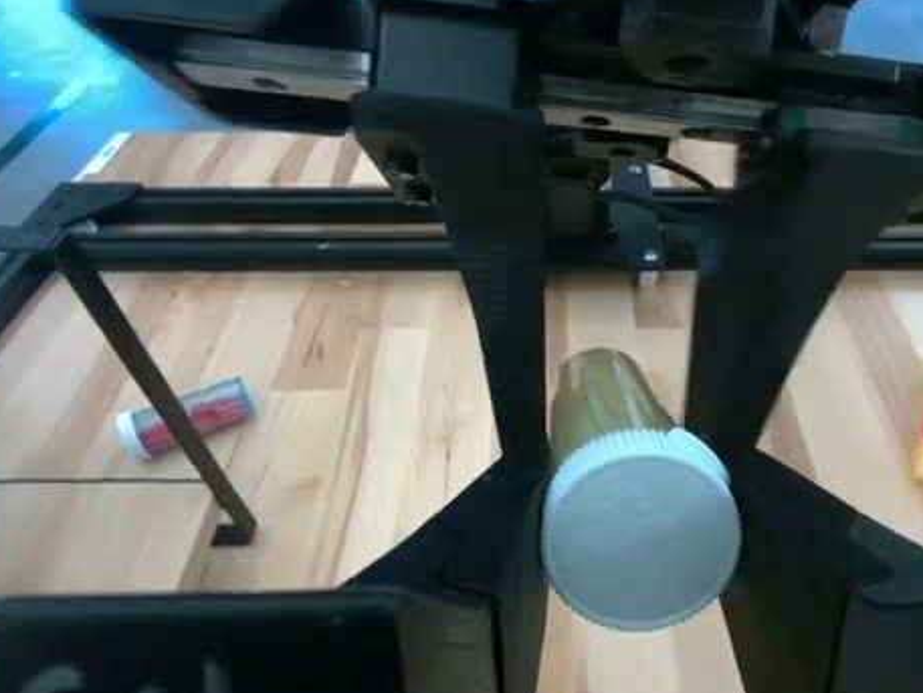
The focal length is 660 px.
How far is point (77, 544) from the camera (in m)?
0.267
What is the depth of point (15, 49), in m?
2.509
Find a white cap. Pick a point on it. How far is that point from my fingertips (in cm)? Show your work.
Where the fingertips would meet: at (622, 464), depth ≈ 11.0 cm
White cap: at (643, 516), depth ≈ 8.2 cm
Forward = object depth − fingertip depth = 8.2 − 11.0 = -2.8 cm
Right of the fingertips ≈ 0.0 cm
Down from the fingertips ≈ 0.2 cm
Straight-line distance = √(forward² + right² + down²) = √((-2.8)² + 0.0² + 0.2²) = 2.8 cm
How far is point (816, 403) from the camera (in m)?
0.382
